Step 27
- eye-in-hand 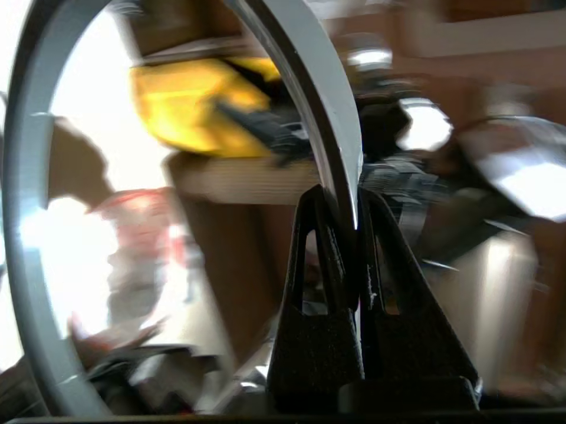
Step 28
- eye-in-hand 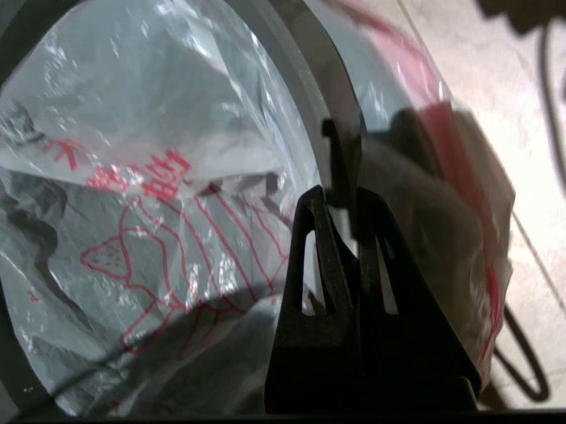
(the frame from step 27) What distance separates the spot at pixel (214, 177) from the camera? Roughly 101.2 cm.
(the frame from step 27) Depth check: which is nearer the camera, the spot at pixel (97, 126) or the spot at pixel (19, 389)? The spot at pixel (19, 389).
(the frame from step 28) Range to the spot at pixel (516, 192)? Roughly 38.2 cm.
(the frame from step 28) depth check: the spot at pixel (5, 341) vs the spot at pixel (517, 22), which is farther The spot at pixel (517, 22).
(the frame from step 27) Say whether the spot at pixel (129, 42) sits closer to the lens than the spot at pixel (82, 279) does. No.
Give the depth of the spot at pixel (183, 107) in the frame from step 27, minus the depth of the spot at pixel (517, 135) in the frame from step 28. 52.1 cm.
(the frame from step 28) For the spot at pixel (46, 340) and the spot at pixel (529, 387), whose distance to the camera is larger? The spot at pixel (529, 387).
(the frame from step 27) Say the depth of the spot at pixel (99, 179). Roughly 84.7 cm.
